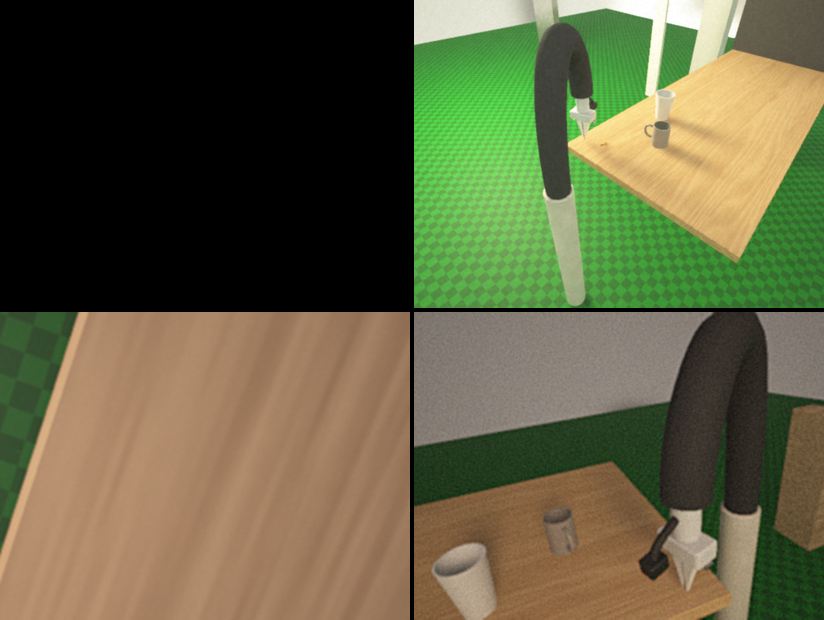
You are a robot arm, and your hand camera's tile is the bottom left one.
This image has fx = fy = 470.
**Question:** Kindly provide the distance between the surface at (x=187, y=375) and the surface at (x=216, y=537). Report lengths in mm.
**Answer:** About 34 millimetres

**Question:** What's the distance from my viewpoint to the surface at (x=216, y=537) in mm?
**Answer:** About 103 millimetres

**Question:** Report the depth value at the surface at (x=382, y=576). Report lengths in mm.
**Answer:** About 112 millimetres

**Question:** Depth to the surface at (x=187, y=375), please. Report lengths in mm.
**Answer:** About 102 millimetres

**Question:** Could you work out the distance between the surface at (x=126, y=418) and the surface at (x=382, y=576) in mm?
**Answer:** About 65 millimetres

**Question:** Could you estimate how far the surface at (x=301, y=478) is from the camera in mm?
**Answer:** About 108 millimetres

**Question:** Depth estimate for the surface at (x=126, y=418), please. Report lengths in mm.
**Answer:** About 99 millimetres

